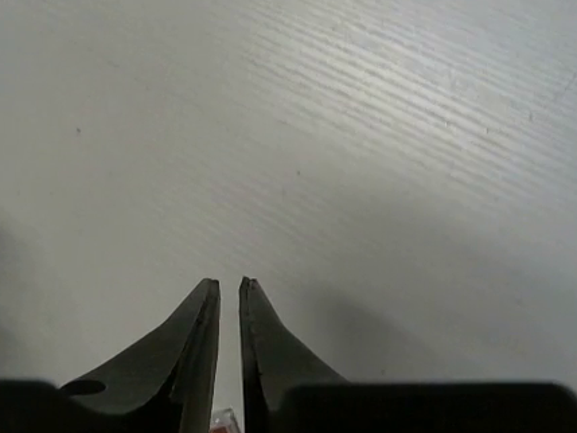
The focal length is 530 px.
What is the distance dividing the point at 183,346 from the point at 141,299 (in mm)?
193

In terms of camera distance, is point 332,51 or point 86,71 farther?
point 86,71

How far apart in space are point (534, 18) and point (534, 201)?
75 mm

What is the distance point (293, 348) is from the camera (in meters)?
0.095

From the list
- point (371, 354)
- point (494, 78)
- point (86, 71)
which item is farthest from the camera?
point (86, 71)

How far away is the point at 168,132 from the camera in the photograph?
0.265 meters

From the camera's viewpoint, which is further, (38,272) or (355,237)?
(38,272)

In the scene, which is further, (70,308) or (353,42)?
(70,308)

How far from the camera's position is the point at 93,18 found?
0.269 m

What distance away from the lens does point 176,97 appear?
0.262 meters

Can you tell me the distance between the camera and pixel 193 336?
0.100 metres

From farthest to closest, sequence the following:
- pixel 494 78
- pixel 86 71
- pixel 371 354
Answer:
pixel 86 71, pixel 371 354, pixel 494 78

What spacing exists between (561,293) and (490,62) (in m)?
0.103

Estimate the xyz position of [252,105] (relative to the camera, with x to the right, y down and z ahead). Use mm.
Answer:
(-18, -53, 254)

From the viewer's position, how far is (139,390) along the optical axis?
2.81 inches

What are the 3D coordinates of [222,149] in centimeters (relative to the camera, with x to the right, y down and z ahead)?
(-3.3, -3.3, 25.9)

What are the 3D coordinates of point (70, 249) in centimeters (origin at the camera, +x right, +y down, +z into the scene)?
(-12.1, 1.8, 28.4)

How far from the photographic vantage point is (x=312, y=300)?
0.838 ft

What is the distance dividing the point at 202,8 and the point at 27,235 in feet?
0.519

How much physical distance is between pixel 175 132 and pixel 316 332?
122 millimetres

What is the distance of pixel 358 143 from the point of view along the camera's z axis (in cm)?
24.5

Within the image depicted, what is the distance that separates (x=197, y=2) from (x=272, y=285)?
0.143 meters

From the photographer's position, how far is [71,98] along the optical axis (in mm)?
276
